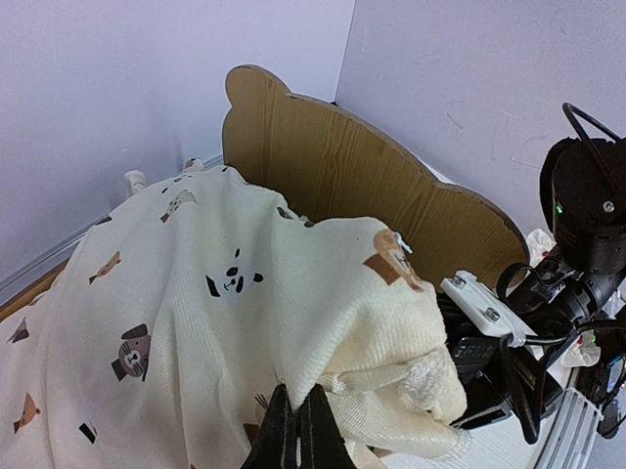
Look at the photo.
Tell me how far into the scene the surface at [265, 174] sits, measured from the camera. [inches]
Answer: 15.6 inches from the camera.
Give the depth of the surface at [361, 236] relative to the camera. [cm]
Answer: Approximately 10.6 centimetres.
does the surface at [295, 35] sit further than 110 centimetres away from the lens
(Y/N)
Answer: N.
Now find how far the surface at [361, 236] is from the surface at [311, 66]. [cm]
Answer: Roughly 67.4 centimetres.
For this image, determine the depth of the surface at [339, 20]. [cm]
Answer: Estimated at 62.8 centimetres.
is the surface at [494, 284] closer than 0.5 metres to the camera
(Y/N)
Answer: Y.
